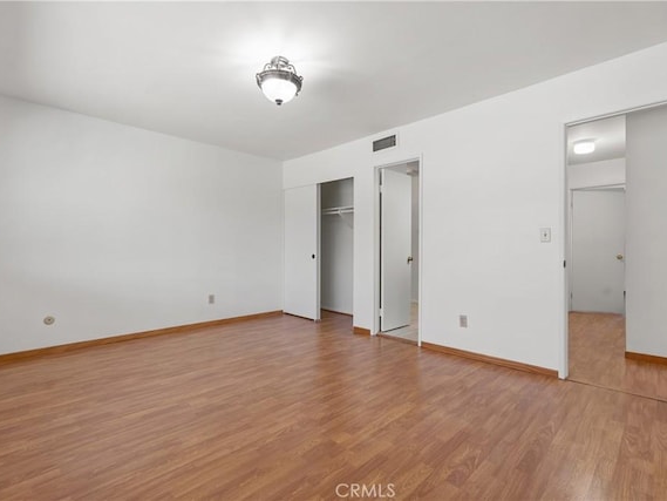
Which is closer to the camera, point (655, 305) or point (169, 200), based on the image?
point (655, 305)

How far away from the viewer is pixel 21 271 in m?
3.31

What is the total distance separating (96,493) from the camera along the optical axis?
1.48 metres

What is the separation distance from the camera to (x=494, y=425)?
6.75ft

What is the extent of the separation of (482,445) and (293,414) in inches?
46.3

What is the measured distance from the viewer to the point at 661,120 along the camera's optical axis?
3.25m

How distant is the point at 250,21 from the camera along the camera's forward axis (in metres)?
2.08

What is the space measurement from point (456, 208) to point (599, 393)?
1.98m

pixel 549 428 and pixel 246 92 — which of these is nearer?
pixel 549 428

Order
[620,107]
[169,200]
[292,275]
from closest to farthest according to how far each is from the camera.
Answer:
[620,107], [169,200], [292,275]

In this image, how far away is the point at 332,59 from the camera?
8.19 feet

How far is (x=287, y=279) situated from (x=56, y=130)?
3583mm

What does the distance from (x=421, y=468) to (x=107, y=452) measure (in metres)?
1.72

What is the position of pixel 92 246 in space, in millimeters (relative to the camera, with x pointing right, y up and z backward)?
(-2826, 43, -3738)

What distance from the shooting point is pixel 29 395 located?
2468mm

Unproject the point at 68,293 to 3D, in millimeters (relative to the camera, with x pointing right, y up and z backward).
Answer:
(-2965, -483, -3574)

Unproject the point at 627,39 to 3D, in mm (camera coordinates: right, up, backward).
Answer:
(2063, 1482, -2266)

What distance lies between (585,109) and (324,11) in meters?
2.26

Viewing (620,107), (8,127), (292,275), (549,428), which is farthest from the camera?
(292,275)

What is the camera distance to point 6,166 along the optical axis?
3.22 meters

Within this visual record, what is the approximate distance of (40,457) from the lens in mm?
1746

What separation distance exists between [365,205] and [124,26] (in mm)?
3004

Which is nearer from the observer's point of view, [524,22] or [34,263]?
[524,22]
